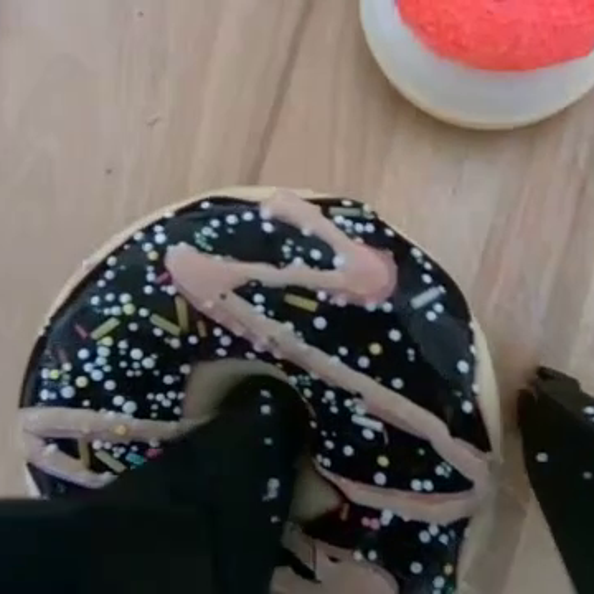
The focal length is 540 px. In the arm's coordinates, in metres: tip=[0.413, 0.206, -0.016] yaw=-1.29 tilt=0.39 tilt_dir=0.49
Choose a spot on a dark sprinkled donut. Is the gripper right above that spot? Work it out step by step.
Dark sprinkled donut: pixel (372, 348)
Where the gripper would land: (409, 389)
Error right in the image ≈ -0.006 m
Error up in the image ≈ 0.011 m
Image right, in the arm's axes = (cos(yaw), sin(yaw)) = (cos(-1.29), sin(-1.29)) = (0.277, -0.961)
Image up, in the arm's axes = (-sin(yaw), cos(yaw)) = (0.961, 0.277)
Move = error right · image right + error up · image up = -0.006 · (0.277, -0.961) + 0.011 · (0.961, 0.277) = (0.009, 0.009) m
New position = tip + move = (0.413, 0.206) + (0.009, 0.009) = (0.422, 0.215) m
Length of the move = √(0.009² + 0.009²) = 0.013 m
Lined up (within 0.02 m)? 0.013 < 0.02, so yes
